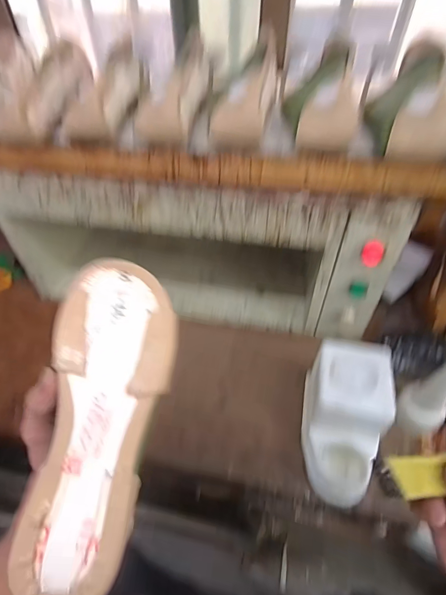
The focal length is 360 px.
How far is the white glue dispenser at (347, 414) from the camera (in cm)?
53.1
